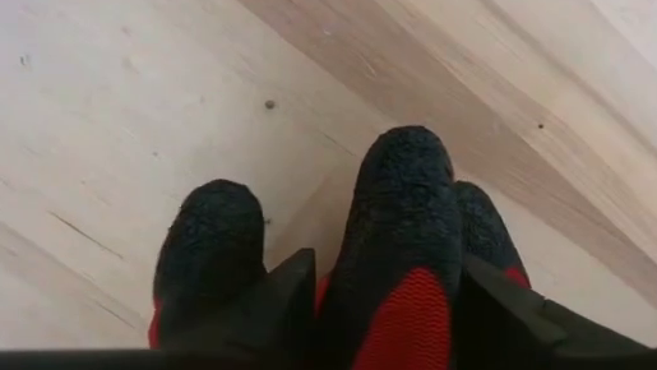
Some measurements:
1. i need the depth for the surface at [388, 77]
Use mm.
137
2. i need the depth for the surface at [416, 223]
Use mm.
82
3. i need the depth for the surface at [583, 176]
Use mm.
143
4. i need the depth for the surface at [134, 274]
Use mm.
151
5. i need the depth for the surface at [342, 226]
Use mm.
147
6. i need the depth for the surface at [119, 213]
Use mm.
146
